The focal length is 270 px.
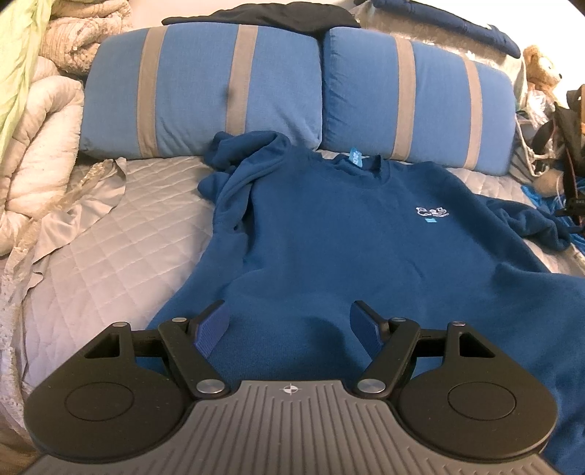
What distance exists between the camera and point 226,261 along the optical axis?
251 mm

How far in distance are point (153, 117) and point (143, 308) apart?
423 millimetres

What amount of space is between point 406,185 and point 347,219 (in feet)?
0.683

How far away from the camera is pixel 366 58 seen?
48.1cm

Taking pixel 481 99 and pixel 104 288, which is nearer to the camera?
pixel 104 288

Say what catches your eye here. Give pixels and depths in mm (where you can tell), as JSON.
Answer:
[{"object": "dark blue sweatshirt", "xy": [329, 238], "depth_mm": 311}, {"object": "quilted bed cover", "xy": [109, 234], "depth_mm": 339}, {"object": "heaped pale comforter", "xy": [37, 145]}]

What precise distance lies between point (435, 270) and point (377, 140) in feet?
1.231

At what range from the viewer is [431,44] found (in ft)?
1.746

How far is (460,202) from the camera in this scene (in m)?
0.399

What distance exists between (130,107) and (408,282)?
595 mm

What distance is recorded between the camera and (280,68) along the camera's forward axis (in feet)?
1.598

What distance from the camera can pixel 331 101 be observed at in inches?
20.92

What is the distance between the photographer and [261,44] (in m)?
0.461

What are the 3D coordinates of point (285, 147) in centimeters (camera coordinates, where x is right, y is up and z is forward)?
(-1.0, 16.0, 42.9)

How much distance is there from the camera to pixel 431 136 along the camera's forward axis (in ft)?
1.779

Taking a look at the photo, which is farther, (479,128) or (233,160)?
(479,128)

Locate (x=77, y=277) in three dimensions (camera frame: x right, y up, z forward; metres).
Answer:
(-0.273, -0.042, 0.265)

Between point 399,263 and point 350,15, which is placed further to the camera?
point 350,15
